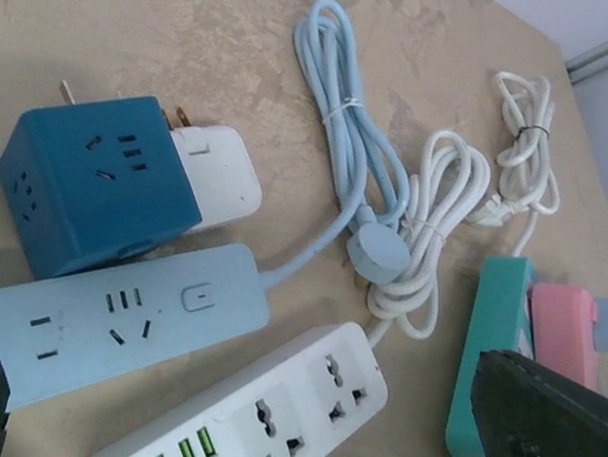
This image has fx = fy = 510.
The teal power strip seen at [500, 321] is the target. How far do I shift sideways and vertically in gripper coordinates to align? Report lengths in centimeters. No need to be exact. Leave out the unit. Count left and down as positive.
-18, 15
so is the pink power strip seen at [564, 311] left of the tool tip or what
no
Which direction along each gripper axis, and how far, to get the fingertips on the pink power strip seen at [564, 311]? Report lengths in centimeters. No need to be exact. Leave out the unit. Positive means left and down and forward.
-23, 15, 21
